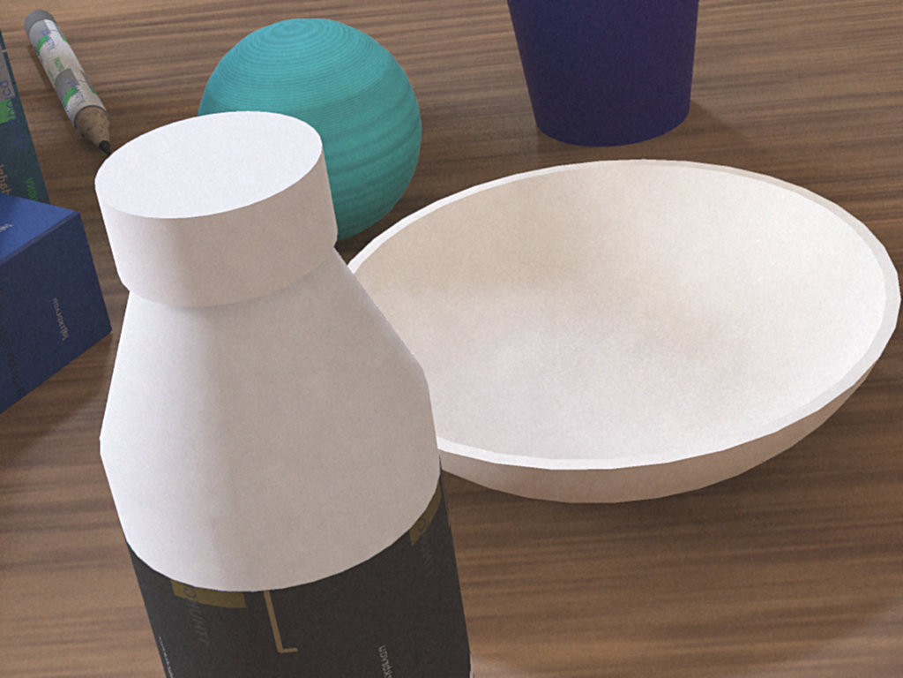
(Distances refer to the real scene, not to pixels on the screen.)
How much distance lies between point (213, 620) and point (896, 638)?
144 millimetres

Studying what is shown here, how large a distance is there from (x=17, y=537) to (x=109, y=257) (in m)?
0.126

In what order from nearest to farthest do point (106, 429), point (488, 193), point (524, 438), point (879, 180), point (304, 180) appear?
point (304, 180) < point (106, 429) < point (524, 438) < point (488, 193) < point (879, 180)

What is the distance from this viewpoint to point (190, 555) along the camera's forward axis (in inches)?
8.73

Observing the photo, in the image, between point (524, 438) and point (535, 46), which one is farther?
point (535, 46)

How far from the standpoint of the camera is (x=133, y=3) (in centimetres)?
65.0

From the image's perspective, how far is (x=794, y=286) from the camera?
38.8cm

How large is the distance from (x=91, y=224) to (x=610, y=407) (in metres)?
0.194

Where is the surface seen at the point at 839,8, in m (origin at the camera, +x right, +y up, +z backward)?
(0.134, 0.114, -0.562)

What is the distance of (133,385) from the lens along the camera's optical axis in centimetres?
22.0

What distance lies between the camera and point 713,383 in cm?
37.9

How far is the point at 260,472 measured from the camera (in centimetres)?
21.5

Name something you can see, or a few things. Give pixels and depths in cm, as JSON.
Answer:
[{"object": "bowl", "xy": [630, 323], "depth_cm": 40.4}]

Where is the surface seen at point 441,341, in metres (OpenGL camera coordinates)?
(-0.002, -0.001, -0.396)

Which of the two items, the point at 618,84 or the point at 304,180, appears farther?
the point at 618,84

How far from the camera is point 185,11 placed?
2.087 feet

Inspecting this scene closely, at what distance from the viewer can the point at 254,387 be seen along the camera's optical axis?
8.37 inches

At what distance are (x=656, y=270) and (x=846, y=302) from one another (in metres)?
0.056
